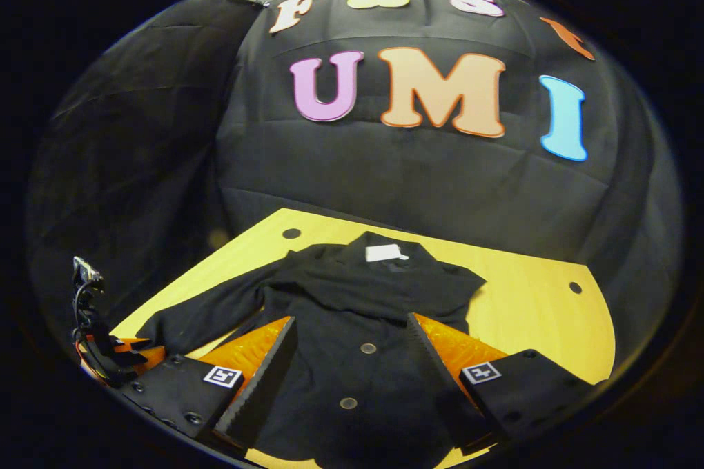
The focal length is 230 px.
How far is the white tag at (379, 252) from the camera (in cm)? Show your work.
True span: about 7.9 cm
Edges: (366, 254), (400, 251)
Span in the image = sqrt((400 - 366)^2 + (254 - 251)^2) = 34 px
Depth = focal length * true span / span in the image = 230 * 7.9 / 34 = 53.4 cm
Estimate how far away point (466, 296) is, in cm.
35.2
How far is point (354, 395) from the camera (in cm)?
21.6
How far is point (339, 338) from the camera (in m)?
0.296
